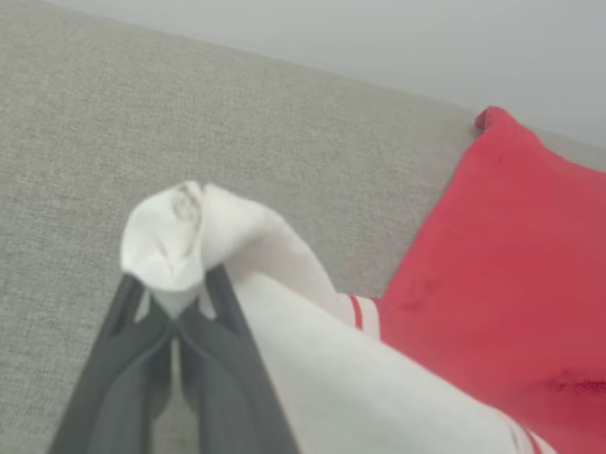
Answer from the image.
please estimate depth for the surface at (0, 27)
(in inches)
The camera sees the surface at (0, 27) at a depth of 12.9 in.
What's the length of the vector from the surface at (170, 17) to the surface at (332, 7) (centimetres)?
The surface at (170, 17) and the surface at (332, 7) are 17.2 cm apart.
